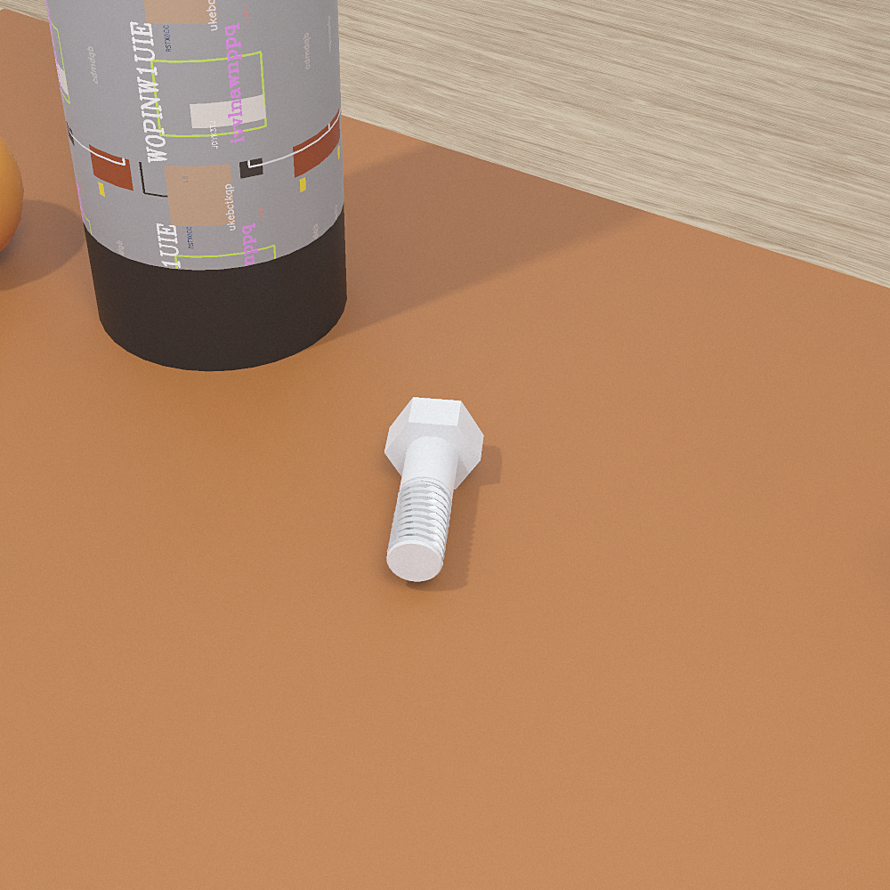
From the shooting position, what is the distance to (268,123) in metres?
0.421

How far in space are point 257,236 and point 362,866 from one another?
0.668 ft

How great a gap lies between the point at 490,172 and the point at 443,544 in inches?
9.22

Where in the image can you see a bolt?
[429, 479]

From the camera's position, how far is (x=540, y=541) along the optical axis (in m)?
0.412

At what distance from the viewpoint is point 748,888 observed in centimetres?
32.5

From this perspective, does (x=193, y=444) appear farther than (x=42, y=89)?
No

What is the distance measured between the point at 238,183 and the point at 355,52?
2029 mm

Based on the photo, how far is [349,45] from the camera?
239.0 cm

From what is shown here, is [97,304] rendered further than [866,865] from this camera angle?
Yes

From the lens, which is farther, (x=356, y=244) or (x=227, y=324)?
(x=356, y=244)

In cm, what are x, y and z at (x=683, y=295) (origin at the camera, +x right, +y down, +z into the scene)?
(8.6, -5.4, 51.1)

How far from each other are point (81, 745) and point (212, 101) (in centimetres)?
18.5

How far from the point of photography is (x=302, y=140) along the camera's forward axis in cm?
43.4

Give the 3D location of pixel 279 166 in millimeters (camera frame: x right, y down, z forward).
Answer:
(-51, -85, 433)

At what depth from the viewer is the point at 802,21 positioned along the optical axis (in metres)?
2.499

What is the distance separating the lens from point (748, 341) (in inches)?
19.29

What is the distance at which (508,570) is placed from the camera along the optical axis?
40.2 centimetres
